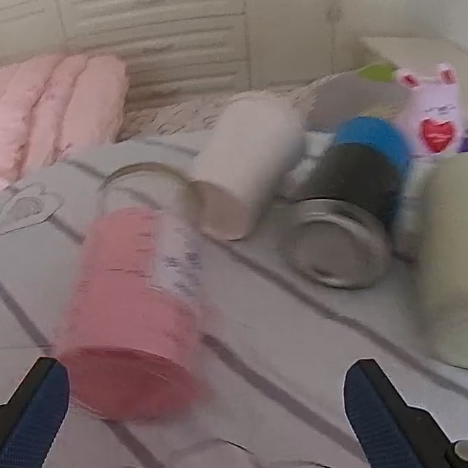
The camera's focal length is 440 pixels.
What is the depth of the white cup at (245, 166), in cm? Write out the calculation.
True size ≈ 5.5 cm
Edge pixels: (206, 145), (278, 185)
Apparent size = √((278 - 206)² + (185 - 145)²) = 82 px
Distance = focal length × true size / apparent size = 440 × 5.5 / 82 = 29.5 cm
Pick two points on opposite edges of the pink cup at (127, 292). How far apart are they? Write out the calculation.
True size ≈ 5.9 cm
Edge pixels: (74, 293), (199, 291)
Apparent size = √((199 - 74)² + (293 - 291)²) = 125 px
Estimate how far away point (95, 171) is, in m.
0.376
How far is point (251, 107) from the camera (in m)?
0.299
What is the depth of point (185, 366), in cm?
17.5
